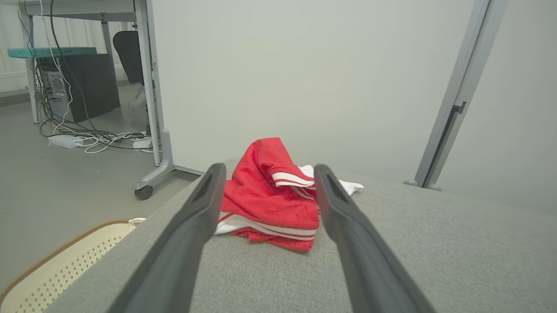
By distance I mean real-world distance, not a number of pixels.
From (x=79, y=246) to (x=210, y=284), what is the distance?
0.510 metres

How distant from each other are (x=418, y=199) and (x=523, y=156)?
493 millimetres

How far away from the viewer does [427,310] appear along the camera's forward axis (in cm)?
5.2

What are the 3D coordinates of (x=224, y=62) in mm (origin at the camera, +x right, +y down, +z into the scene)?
(-186, -326, 790)

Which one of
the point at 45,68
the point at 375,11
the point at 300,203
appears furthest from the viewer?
the point at 45,68

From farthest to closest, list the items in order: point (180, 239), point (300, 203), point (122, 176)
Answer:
point (122, 176) → point (300, 203) → point (180, 239)

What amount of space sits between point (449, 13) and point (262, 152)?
61.9 cm

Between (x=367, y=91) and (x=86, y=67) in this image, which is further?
(x=86, y=67)

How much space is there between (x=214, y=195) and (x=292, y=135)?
73.5cm

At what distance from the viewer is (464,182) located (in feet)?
2.286

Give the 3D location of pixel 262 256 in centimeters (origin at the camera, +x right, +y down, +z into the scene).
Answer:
(-1.8, 11.6, 26.8)

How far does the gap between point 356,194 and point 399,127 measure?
400 mm

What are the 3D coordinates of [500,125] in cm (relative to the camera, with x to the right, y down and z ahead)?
(60.6, -8.4, 61.3)

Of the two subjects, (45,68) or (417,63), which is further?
(45,68)

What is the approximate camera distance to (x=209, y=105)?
87.1 cm

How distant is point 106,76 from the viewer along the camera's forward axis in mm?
1650

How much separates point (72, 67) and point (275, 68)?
58.24 inches

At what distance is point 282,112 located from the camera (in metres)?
0.792

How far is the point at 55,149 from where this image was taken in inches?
48.17

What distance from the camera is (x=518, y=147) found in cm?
61.5

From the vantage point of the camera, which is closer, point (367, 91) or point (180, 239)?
point (180, 239)

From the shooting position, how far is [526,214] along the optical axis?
387mm

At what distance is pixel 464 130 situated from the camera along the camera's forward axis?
2.120ft
